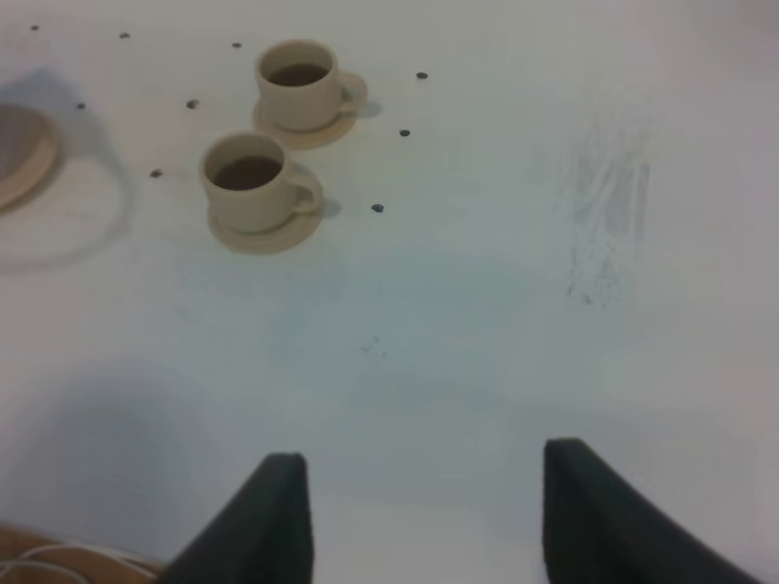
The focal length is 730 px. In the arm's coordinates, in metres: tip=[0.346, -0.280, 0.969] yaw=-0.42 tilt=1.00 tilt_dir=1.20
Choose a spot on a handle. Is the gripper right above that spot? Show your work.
Handle: at (353, 79)
Spot straight below the gripper: below the image
Gap right in the image ≈ -0.046 m
Gap up in the image ≈ 0.383 m
Image right, in the arm's axes = (cos(yaw), sin(yaw)) = (cos(-0.42), sin(-0.42)) = (0.913, -0.408)
Image up, in the arm's axes = (-sin(yaw), cos(yaw)) = (0.408, 0.913)
Move = gap right × image right + gap up × image up = -0.046 × (0.913, -0.408) + 0.383 × (0.408, 0.913) = (0.114, 0.368) m
Goal = tip + move = (0.346, -0.280) + (0.114, 0.368) = (0.460, 0.088) m
Distance to move = √(0.114² + 0.368²) = 0.385 m
Lined up (within 0.02 m)? 0.385 ≥ 0.02, so no
